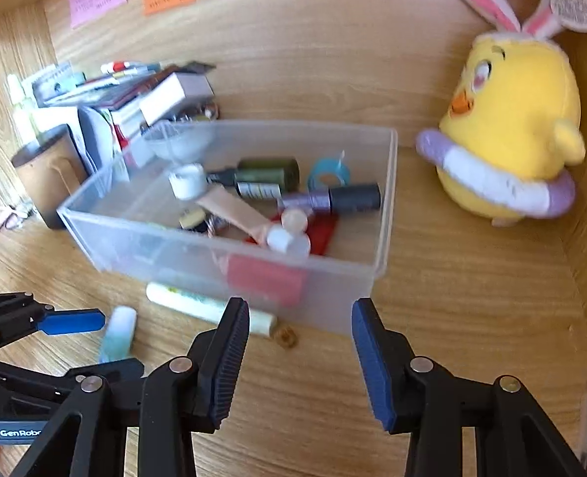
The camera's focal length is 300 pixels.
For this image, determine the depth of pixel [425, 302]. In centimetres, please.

About 20.6 centimetres.

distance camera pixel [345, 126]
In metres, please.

Maybe 0.255 metres.

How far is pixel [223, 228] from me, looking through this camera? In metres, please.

Maybe 0.274 metres.

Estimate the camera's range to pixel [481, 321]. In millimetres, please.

Maybe 185 millimetres.

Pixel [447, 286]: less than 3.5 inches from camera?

no

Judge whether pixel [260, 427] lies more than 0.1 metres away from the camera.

yes

